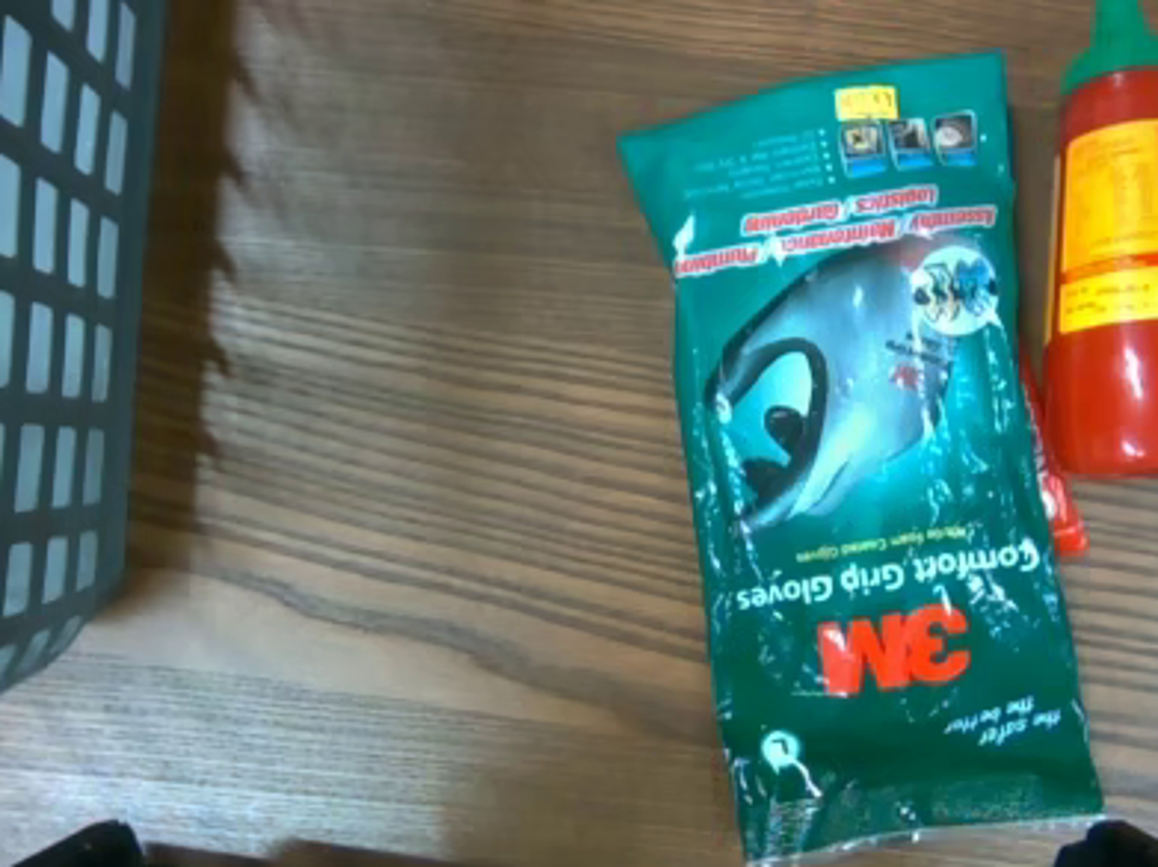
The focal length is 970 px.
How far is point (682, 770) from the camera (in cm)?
39.0
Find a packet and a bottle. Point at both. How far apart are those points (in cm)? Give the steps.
Packet: at (824, 193), depth ≈ 34.0 cm
Bottle: at (1138, 353), depth ≈ 32.4 cm
Gap in the image plane ≈ 11.9 cm
Depth gap = 34.0 - 32.4 = 1.6 cm
Distance = sqrt(gap in the image plane^2 + depth gap^2) = sqrt(11.9^2 + 1.6^2) = 12.0 cm
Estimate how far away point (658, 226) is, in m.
0.352
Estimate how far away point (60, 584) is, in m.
0.322
